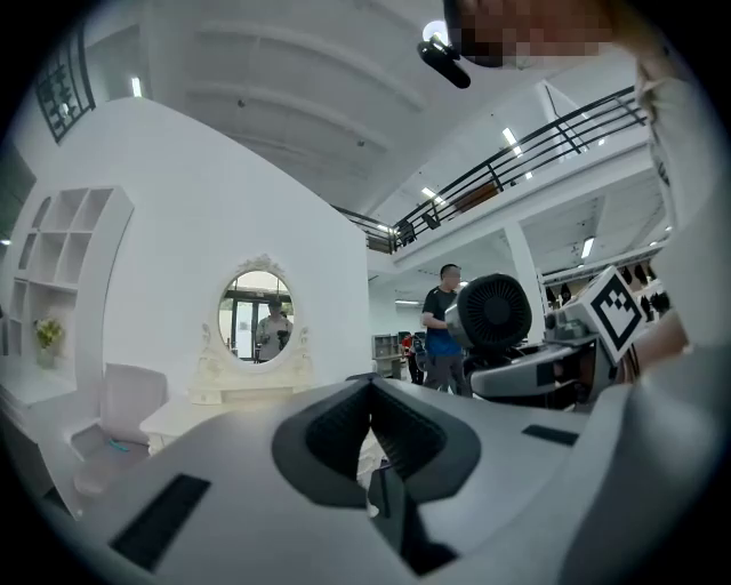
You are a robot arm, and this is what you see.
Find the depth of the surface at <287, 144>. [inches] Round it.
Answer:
Close to 130 inches.
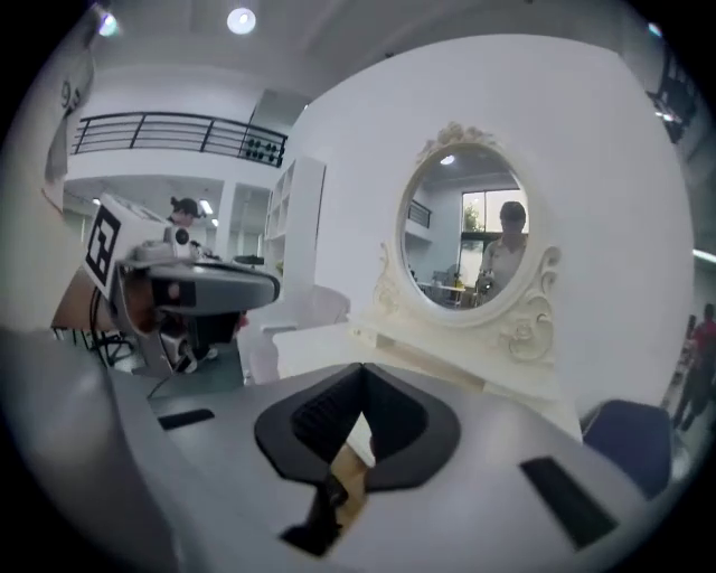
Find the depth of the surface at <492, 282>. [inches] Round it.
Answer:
Close to 16 inches.
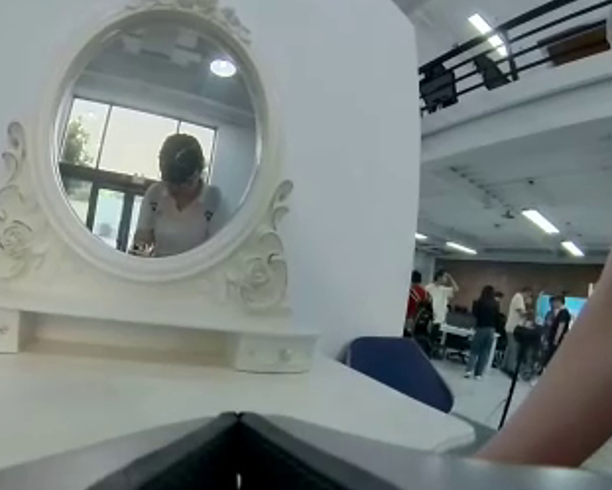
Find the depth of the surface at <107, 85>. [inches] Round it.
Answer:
Close to 19 inches.
